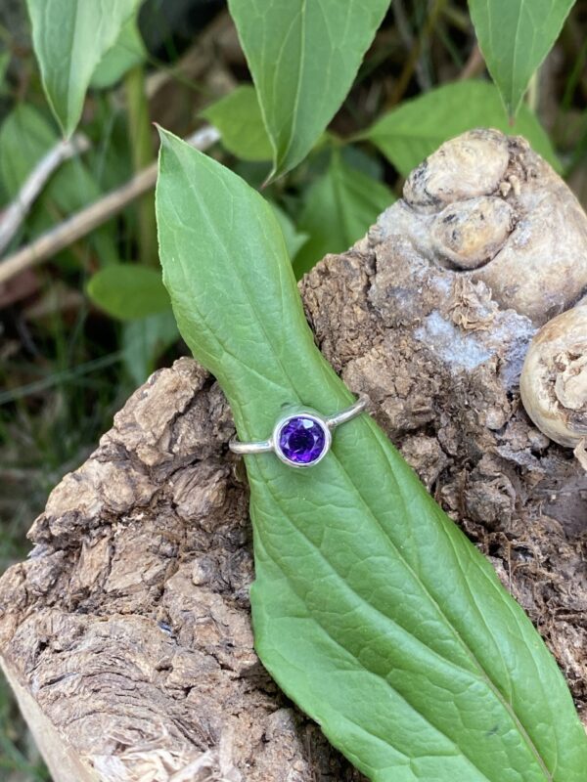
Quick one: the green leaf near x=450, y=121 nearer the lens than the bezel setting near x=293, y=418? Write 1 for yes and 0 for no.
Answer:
0
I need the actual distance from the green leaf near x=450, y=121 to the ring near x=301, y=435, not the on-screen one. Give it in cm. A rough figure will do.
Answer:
11 centimeters.
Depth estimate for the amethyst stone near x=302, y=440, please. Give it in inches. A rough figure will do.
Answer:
7 inches.
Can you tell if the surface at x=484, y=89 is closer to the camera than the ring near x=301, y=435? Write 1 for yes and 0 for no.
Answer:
0
